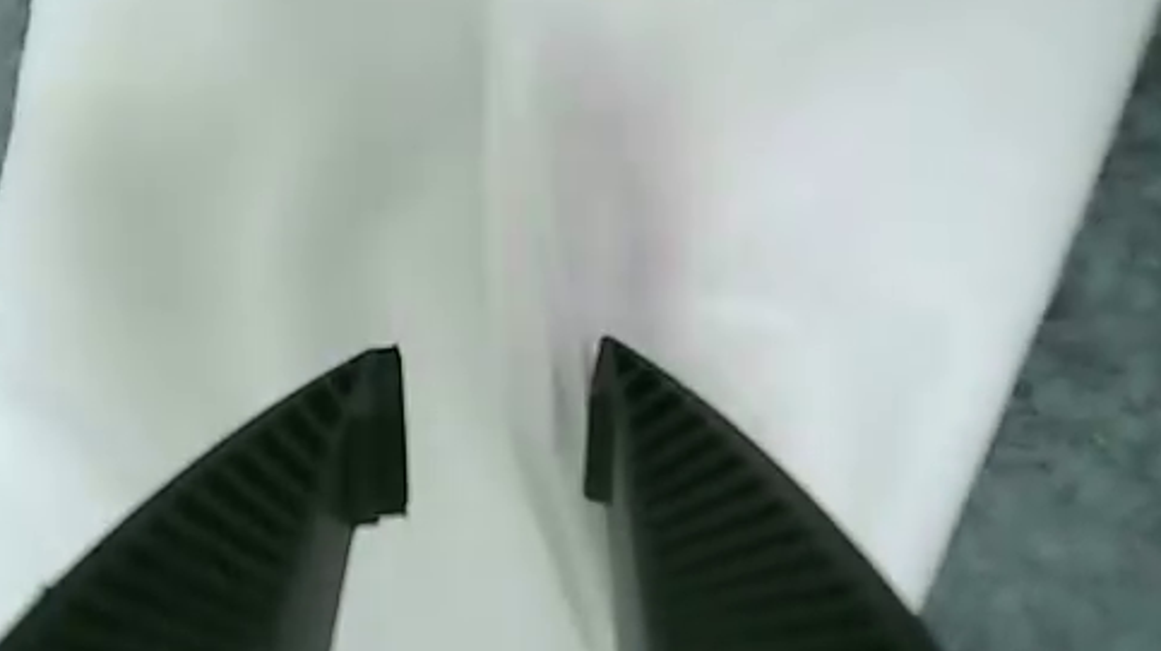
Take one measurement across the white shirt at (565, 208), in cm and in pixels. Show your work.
Real span ≈ 14.8 cm
Opposite edges: (17, 104), (1044, 300)
Apparent span = √((1044 − 17)² + (300 − 104)²) = 1046 px
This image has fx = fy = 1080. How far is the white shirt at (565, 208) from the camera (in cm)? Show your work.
Distance from the camera = focal length × real span / apparent span = 1080 × 14.8 / 1046 = 15.3 cm
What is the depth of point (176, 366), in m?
0.154
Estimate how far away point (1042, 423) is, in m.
0.142
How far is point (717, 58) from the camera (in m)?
0.139
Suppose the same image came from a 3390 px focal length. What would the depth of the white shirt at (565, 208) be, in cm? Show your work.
Distance from the camera = focal length × real span / apparent span = 3390 × 14.8 / 1046 = 48.0 cm
